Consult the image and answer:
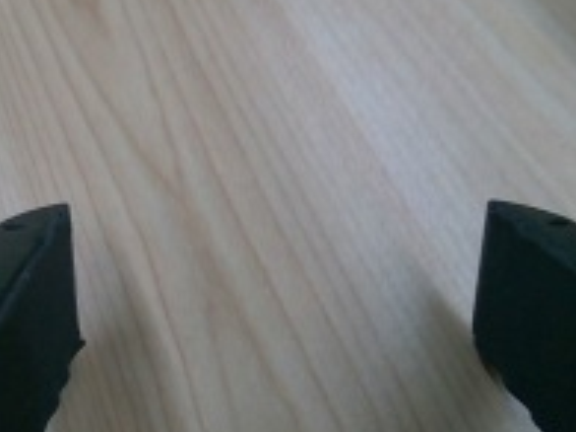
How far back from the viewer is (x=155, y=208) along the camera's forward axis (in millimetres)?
118

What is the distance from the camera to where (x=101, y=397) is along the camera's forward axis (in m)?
0.102

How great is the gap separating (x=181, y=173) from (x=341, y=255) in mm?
34

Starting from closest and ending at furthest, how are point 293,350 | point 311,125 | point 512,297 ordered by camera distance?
point 512,297
point 293,350
point 311,125

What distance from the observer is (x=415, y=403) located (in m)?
0.105

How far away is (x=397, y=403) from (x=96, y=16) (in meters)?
0.101

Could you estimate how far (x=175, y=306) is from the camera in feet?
0.359

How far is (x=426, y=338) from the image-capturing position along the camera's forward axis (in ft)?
0.361

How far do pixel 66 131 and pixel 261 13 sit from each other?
0.165ft

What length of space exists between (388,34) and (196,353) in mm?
80

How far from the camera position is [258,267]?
114 millimetres

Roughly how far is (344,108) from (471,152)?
26mm

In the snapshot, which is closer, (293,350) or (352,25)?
(293,350)

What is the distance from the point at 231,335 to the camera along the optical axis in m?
0.108

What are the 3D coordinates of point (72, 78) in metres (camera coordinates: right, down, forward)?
(-0.045, -0.029, 0.131)

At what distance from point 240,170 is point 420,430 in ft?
0.180

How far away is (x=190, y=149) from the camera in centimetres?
12.4

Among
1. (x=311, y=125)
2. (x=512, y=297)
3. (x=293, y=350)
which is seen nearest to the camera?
(x=512, y=297)

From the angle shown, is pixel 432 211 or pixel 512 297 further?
pixel 432 211

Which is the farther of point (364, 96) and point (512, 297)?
point (364, 96)

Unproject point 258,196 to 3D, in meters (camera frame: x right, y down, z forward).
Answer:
(-0.006, -0.004, 0.120)

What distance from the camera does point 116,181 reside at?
0.393 ft

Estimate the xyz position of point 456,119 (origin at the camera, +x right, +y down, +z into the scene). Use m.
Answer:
(0.033, -0.019, 0.131)
